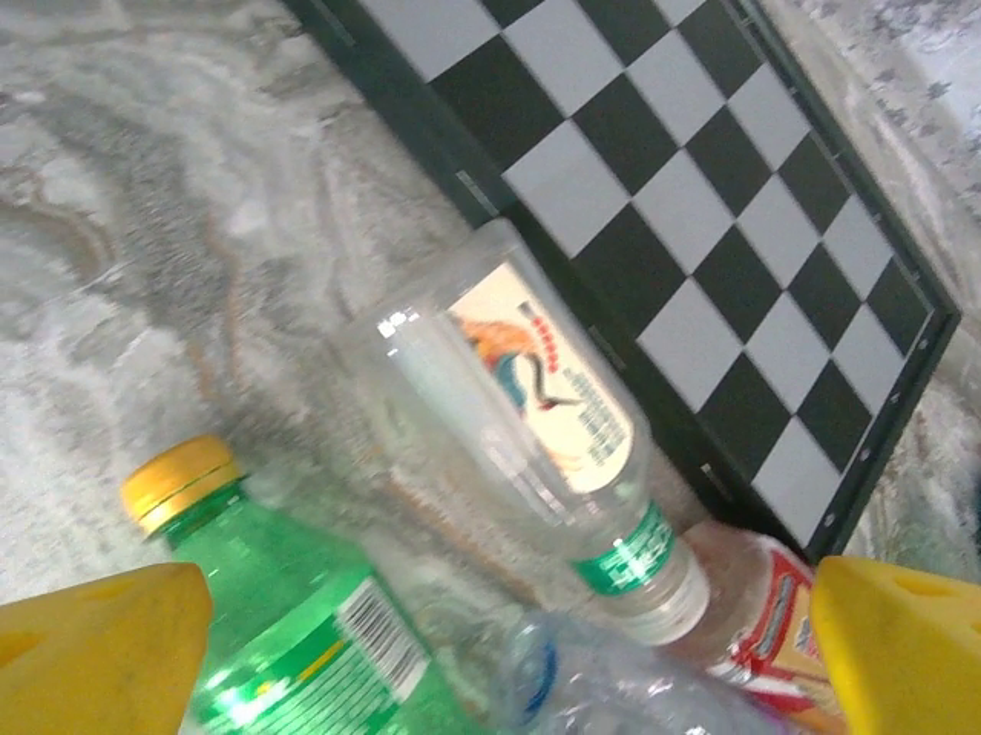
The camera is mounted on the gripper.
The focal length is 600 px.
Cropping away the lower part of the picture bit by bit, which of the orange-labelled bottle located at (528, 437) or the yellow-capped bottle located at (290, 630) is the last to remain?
The orange-labelled bottle.
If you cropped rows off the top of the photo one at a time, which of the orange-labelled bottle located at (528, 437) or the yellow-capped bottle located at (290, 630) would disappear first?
The orange-labelled bottle.
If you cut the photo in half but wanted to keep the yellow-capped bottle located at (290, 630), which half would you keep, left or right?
Left.
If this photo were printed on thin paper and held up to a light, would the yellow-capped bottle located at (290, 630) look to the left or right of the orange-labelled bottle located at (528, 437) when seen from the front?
Left.
